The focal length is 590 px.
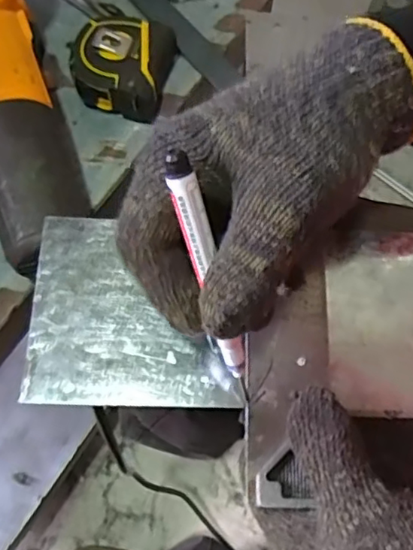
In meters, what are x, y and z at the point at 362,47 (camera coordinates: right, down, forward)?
(0.062, -0.090, 0.230)

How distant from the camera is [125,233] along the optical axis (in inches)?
9.63

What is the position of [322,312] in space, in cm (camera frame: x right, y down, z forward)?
(6.2, 2.0, 31.6)

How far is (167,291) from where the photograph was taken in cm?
24.8

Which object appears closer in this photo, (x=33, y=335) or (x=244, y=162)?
(x=244, y=162)

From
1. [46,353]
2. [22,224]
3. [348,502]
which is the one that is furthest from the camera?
[22,224]

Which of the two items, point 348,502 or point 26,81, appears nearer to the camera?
point 348,502

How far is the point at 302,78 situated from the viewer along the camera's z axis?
0.756 ft

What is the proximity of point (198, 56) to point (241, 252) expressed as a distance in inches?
11.35

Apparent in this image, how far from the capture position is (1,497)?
2.348ft

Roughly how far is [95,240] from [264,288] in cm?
13.1

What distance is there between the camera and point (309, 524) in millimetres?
275

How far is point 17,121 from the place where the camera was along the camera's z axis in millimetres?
371

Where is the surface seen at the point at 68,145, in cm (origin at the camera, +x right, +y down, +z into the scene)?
(-9.9, -9.3, 42.5)

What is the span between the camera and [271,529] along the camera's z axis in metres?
0.285

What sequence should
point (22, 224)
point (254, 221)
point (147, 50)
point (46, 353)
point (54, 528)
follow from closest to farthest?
point (254, 221), point (46, 353), point (22, 224), point (147, 50), point (54, 528)

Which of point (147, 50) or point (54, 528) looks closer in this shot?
point (147, 50)

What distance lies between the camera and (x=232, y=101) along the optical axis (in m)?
0.232

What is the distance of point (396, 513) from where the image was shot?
24.1 cm

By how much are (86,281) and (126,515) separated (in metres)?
0.620

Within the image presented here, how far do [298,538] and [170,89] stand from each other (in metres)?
0.334

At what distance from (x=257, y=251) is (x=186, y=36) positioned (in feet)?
1.001

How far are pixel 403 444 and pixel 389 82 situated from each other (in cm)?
17.4
